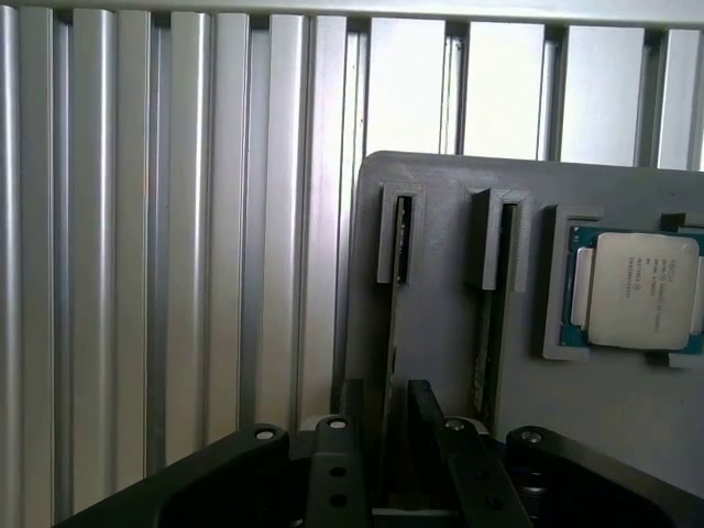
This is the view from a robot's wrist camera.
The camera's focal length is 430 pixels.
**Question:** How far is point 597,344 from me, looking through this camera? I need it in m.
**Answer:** ~0.159 m

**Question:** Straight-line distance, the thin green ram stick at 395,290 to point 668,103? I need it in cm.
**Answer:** ~13.9 cm

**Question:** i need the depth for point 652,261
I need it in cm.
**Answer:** ~15.6 cm

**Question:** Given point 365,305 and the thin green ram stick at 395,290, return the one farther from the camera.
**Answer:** point 365,305

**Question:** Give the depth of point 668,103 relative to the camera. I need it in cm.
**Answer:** ~17.4 cm

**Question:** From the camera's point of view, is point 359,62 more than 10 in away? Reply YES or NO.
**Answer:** NO

